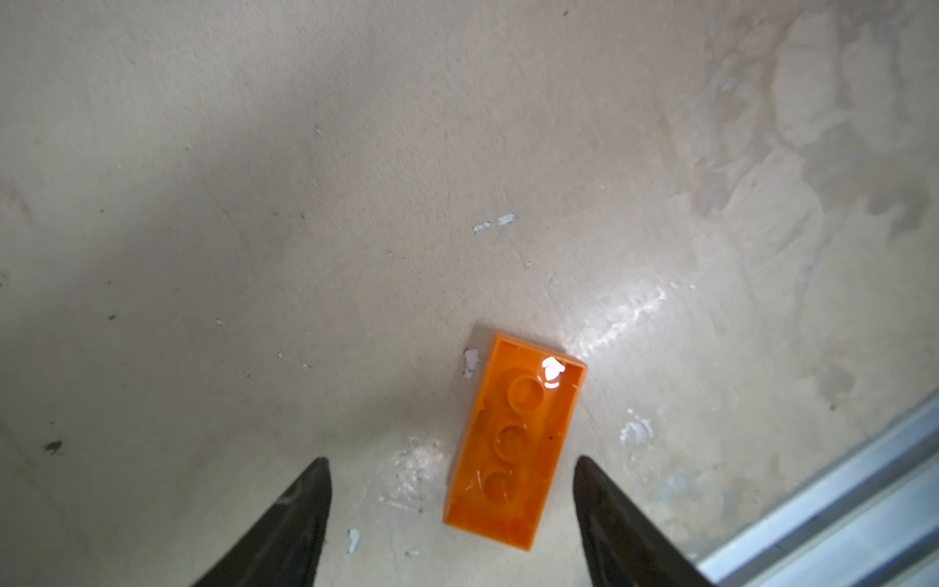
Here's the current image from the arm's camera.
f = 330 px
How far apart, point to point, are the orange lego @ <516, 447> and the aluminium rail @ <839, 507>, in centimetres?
12.6 cm
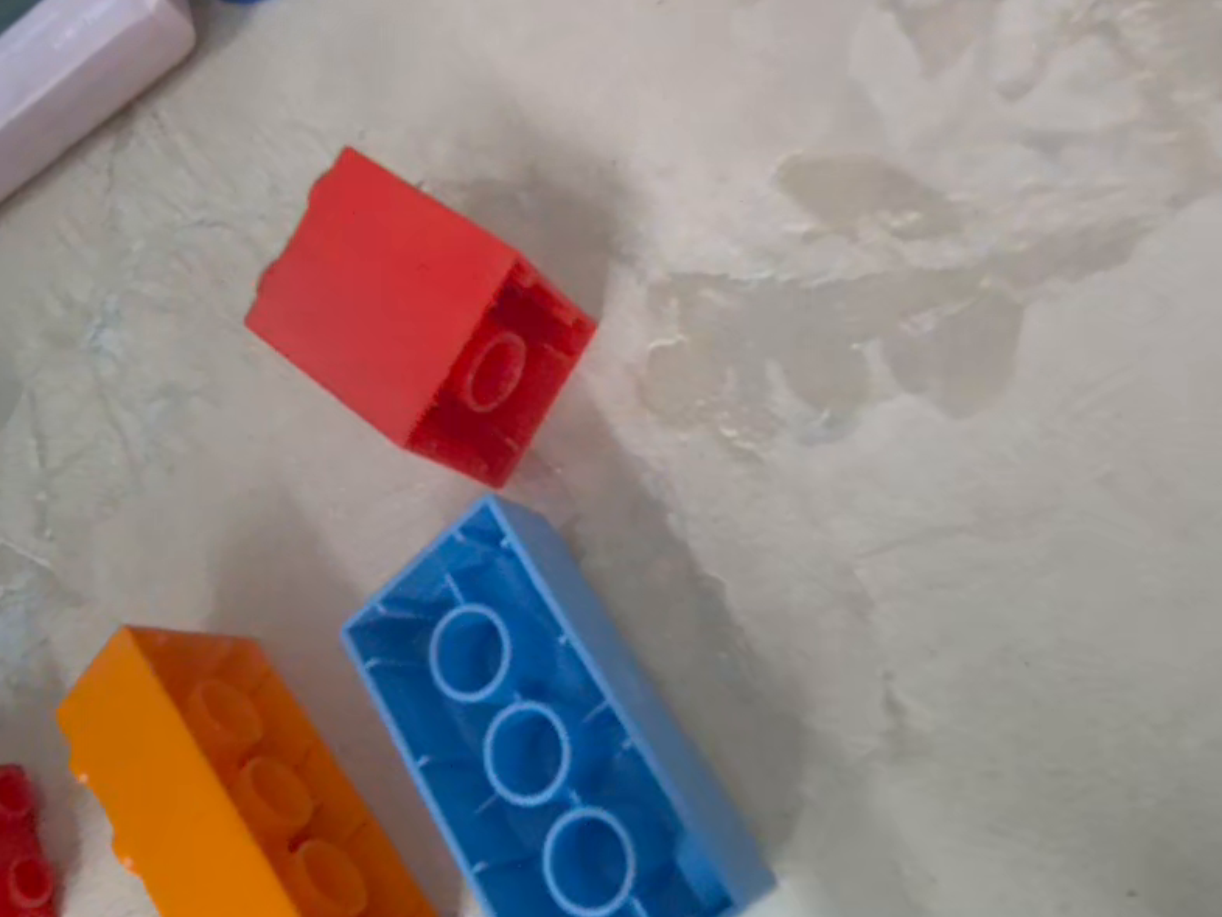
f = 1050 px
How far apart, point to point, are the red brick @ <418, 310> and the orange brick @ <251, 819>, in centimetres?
7.6 cm
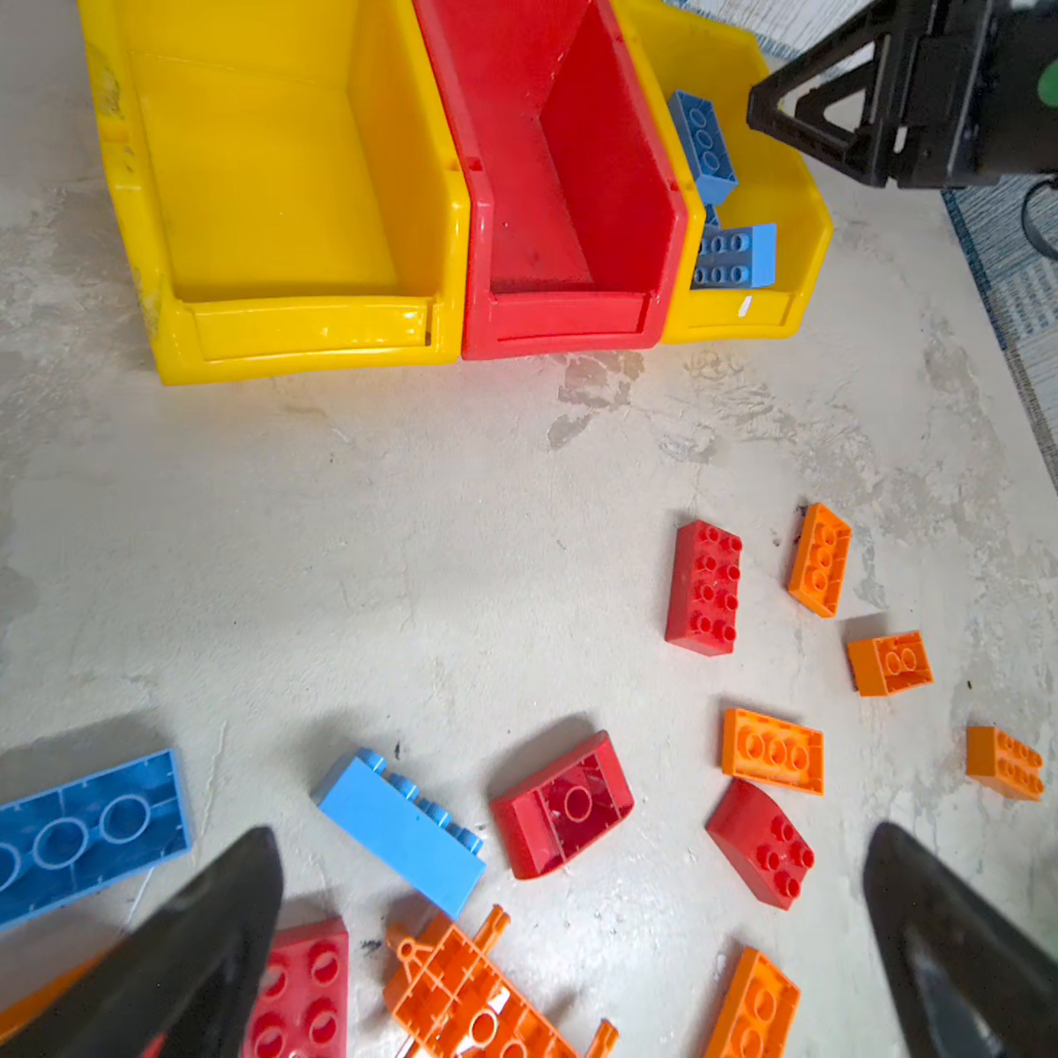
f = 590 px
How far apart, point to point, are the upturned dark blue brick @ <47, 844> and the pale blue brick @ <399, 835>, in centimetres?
10.3 cm
